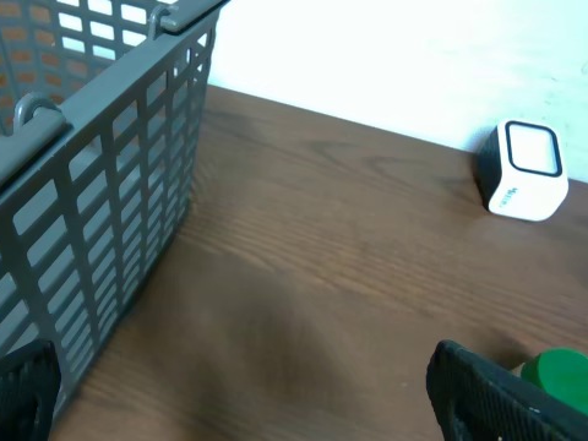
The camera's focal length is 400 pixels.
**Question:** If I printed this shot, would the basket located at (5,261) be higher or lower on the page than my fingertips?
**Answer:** higher

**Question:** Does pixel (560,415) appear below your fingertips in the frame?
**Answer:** yes

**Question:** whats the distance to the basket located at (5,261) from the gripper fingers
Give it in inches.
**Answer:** 4.4 in

